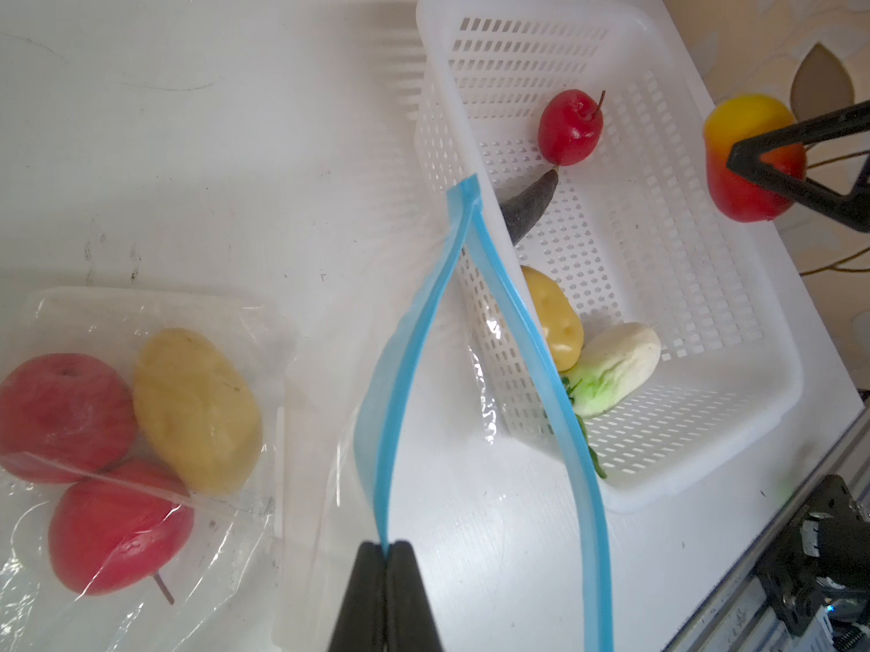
What depth would a depth sensor at the camera report for the apple at 63,427?
19 cm

Give an estimate of the overall length of the potato at 197,411.
9 cm

What distance is the potato at 197,411 from the camera at?
21 cm

How much is the distance from the potato at 197,411 to the apple at 63,427?
6 cm

